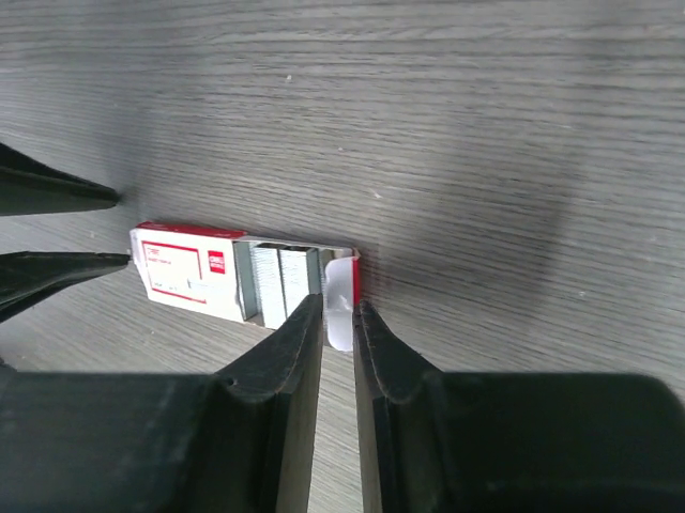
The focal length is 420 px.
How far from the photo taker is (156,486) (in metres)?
0.029

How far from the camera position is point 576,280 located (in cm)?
12.0

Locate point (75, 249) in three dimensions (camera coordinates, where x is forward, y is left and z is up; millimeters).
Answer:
(264, 171, 4)

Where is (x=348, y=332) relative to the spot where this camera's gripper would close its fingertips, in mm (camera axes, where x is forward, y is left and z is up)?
(6, -4, -11)

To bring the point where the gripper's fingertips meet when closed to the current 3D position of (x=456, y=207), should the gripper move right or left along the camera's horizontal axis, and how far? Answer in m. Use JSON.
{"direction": "right", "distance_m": 0.038}

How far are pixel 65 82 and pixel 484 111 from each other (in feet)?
0.712

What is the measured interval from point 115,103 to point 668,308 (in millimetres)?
236

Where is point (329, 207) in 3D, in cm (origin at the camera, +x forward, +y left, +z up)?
(15.7, 0.6, 1.8)

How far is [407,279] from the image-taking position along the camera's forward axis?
0.487ft

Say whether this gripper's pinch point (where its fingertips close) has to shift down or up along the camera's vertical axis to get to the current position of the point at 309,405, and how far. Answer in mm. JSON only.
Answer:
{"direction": "down", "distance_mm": 17}

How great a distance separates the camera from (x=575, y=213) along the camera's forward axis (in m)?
0.116

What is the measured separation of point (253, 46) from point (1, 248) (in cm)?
29.8

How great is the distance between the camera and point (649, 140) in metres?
0.103

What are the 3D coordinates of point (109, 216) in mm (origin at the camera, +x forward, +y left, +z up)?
(233, 131, 22)

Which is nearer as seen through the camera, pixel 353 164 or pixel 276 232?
pixel 353 164

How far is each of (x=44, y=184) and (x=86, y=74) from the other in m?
0.070

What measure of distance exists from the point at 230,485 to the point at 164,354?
0.224 m

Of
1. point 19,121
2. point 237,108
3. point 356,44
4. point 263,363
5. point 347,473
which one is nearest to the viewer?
point 263,363

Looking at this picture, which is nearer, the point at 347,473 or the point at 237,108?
the point at 237,108

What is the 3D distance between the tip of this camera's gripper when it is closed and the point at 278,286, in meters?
0.030

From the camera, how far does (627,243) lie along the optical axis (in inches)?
4.38

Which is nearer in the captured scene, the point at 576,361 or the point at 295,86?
the point at 576,361

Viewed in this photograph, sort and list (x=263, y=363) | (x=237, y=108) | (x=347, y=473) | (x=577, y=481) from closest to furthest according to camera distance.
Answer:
(x=577, y=481), (x=263, y=363), (x=237, y=108), (x=347, y=473)

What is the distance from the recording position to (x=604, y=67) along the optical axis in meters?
0.103

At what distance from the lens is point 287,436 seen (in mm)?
60

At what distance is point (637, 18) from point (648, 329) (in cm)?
7.9

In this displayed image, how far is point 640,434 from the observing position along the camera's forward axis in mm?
32
